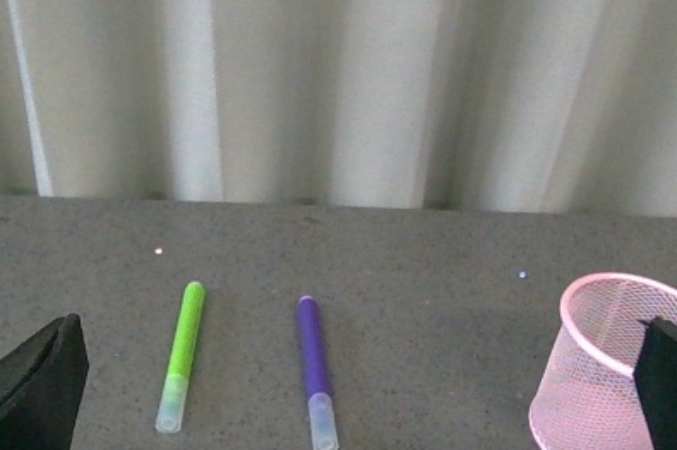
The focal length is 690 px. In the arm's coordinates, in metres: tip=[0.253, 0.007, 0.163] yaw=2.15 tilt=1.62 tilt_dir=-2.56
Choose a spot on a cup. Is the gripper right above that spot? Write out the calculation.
Cup: at (614, 378)
Spot straight below the gripper: below the picture
Error right in the picture ≈ 0.166 m
Error up in the picture ≈ 0.193 m
Picture right, in the arm's axes = (cos(yaw), sin(yaw)) = (cos(2.15), sin(2.15)) = (-0.547, 0.837)
Picture up, in the arm's axes = (-sin(yaw), cos(yaw)) = (-0.837, -0.547)
Move = error right × picture right + error up × picture up = 0.166 × (-0.547, 0.837) + 0.193 × (-0.837, -0.547) = (-0.252, 0.033) m
New position = tip + move = (0.253, 0.007) + (-0.252, 0.033) = (0.001, 0.040) m
Length of the move = √((-0.252)² + 0.033²) = 0.254 m
Lined up (within 0.02 m)? 0.254 ≥ 0.02, so no
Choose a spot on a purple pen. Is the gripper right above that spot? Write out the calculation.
Purple pen: at (316, 368)
Spot straight below the gripper: below the picture
Error right in the picture ≈ 0.015 m
Error up in the picture ≈ 0.278 m
Picture right, in the arm's axes = (cos(yaw), sin(yaw)) = (cos(2.15), sin(2.15)) = (-0.547, 0.837)
Picture up, in the arm's axes = (-sin(yaw), cos(yaw)) = (-0.837, -0.547)
Move = error right × picture right + error up × picture up = 0.015 × (-0.547, 0.837) + 0.278 × (-0.837, -0.547) = (-0.241, -0.140) m
New position = tip + move = (0.253, 0.007) + (-0.241, -0.140) = (0.012, -0.133) m
Length of the move = √((-0.241)² + (-0.140)²) = 0.279 m
Lined up (within 0.02 m)? 0.279 ≥ 0.02, so no
